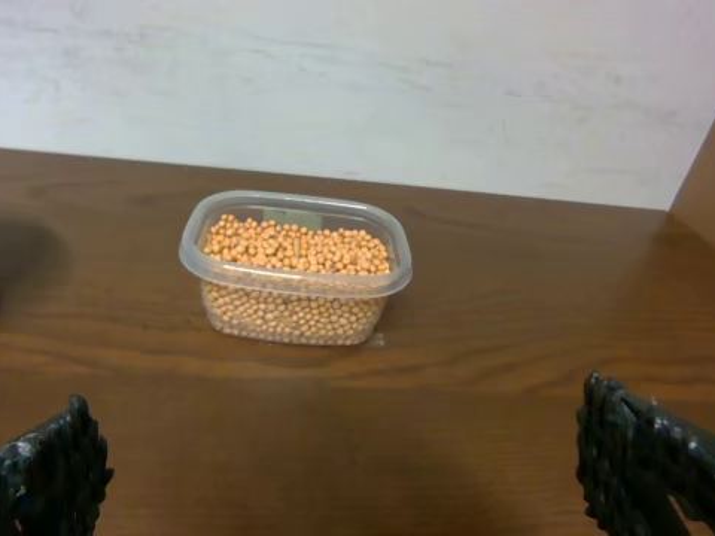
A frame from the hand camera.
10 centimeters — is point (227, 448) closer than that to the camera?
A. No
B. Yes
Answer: A
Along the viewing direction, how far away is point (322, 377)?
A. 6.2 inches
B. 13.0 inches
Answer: B
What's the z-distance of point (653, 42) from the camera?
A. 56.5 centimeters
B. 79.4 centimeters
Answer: A
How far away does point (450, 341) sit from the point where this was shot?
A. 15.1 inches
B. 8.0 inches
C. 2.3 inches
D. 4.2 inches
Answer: A
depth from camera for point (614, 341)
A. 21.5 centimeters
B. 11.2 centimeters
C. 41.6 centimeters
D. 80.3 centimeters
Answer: C
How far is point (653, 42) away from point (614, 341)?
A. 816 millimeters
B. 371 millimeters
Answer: B
